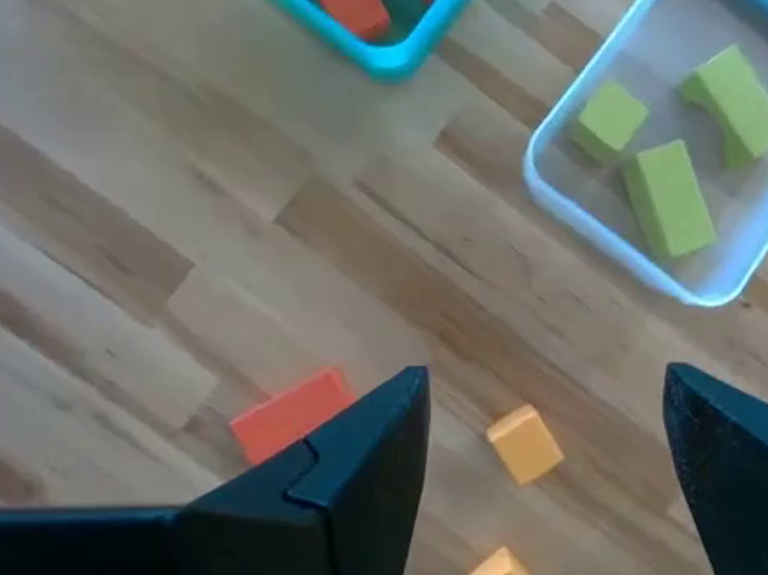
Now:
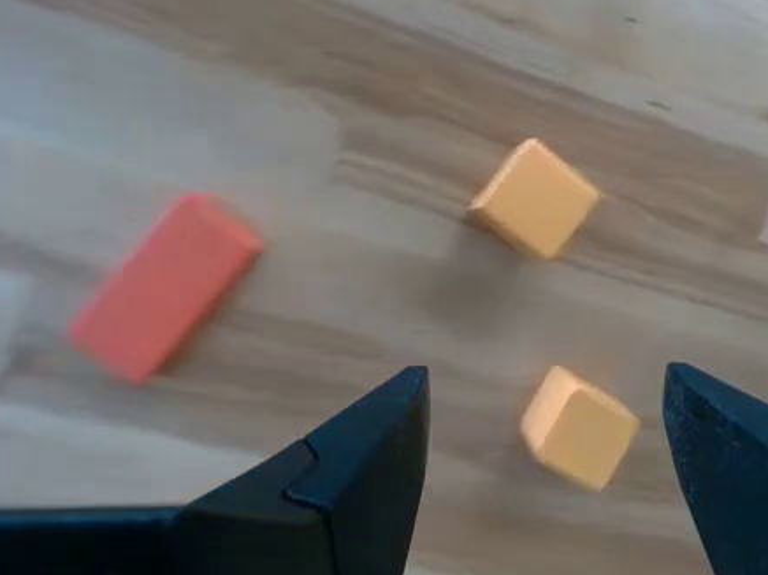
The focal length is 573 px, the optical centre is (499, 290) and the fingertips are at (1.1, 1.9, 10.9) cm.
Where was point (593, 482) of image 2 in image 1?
out of view
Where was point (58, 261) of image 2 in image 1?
[241, 377]
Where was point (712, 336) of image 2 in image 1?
[614, 565]
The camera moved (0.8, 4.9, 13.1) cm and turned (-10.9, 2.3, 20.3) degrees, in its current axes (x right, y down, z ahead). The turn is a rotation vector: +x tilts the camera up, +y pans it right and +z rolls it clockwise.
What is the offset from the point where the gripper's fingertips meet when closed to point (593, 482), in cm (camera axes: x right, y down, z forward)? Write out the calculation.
Match in image 1: out of view, so can't triangulate
Depth by eye ≈ 20.6 cm
Right of the camera = (x - centre x) × depth / focal length = (593 - 499) × 20.6 / 573 = 3.4 cm
Down from the camera = (y - centre y) × depth / focal length = (482 - 290) × 20.6 / 573 = 6.9 cm
From the fingertips = (right, down, depth) - fingertips = (3.4, 6.9, 20.6) - (1.1, 1.9, 10.9) = (2.3, 5.0, 9.7) cm
Between the fingers? no
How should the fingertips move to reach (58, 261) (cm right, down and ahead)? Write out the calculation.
Match in image 1: (241, 377)
Lens distortion: small
With the camera's turn undone = (241, 377) rotated by (10.9, -2.3, -20.3) degrees = (247, 357)
Shift in x = 247 - 58 = 189 px
Pixels from centre = 247 - 499 = -252 px
Depth = (focal length × move right - pixels from centre × move ahead) / shift = (573 × 0.8 - (-252) × 13.1) / 189 = (458.4 - (-3301.2)) / 189 = 3759.6 / 189 = 19.9 cm
Right of the camera ≈ -15.5 cm
Down from the camera ≈ -1.0 cm
From the fingertips = (right, down, depth) - fingertips = (-15.5, -1.0, 19.9) - (1.1, 1.9, 10.9) = (-16.6, -2.9, 9.0) cm
Between the fingers? no
